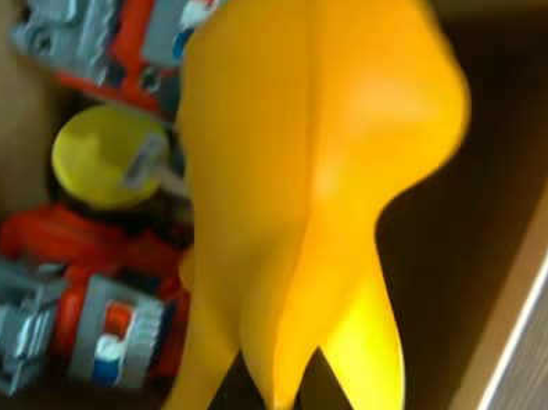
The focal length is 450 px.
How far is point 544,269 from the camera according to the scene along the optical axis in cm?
11.0

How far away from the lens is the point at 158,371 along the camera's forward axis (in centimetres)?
17.2

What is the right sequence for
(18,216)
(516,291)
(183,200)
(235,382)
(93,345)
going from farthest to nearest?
(183,200) > (18,216) > (93,345) > (516,291) > (235,382)

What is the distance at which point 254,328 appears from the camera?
2.90 inches

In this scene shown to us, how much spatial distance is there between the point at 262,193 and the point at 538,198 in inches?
3.14

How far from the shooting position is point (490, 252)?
13.6 centimetres

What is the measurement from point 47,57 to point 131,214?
7.6 centimetres

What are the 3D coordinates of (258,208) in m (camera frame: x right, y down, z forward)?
(-0.003, 0.001, 0.079)

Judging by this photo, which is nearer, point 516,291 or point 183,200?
point 516,291

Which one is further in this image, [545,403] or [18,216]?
[545,403]

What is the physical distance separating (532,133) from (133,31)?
129 millimetres

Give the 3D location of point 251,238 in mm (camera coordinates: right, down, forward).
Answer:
(-4, 6, 79)

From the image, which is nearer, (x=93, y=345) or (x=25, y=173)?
(x=93, y=345)

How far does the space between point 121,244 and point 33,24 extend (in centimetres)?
8.8

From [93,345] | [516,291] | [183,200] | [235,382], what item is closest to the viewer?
[235,382]

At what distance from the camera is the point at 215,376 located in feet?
0.289

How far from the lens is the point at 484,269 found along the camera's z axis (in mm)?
136

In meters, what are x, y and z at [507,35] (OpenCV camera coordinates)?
(0.082, -0.060, 0.155)

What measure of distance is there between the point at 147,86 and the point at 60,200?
3.24 inches

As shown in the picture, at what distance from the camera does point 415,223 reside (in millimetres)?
202

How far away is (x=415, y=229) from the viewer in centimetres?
20.2

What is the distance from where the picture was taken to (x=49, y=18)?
15.9cm

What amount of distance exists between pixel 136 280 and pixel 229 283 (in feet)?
0.320
